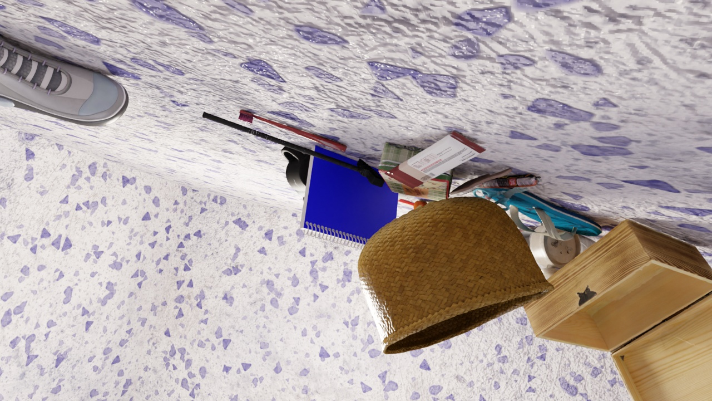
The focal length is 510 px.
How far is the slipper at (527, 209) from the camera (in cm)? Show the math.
Edges: (483, 188), (597, 236)
True span parallel to the image plane ≈ 23.5 cm
Span in pixels = sqrt((597 - 483)^2 + (236 - 188)^2) = 124 px
Distance from the camera = focal length * true span / span in pixels = 510 * 23.5 / 124 = 96.7 cm
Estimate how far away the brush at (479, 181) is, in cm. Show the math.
Edges: (450, 194), (511, 168)
True span parallel to the image plane ≈ 10.6 cm
Span in pixels = sqrt((511 - 450)^2 + (194 - 168)^2) = 66 px
Distance from the camera = focal length * true span / span in pixels = 510 * 10.6 / 66 = 81.9 cm
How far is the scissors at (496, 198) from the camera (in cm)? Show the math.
Edges: (471, 191), (527, 190)
True span parallel to the image plane ≈ 9.5 cm
Span in pixels = sqrt((527 - 471)^2 + (191 - 190)^2) = 56 px
Distance from the camera = focal length * true span / span in pixels = 510 * 9.5 / 56 = 86.5 cm
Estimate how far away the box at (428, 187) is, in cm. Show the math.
Edges: (379, 164), (452, 179)
True span parallel to the image plane ≈ 12.8 cm
Span in pixels = sqrt((452 - 379)^2 + (179 - 164)^2) = 75 px
Distance from the camera = focal length * true span / span in pixels = 510 * 12.8 / 75 = 87.0 cm
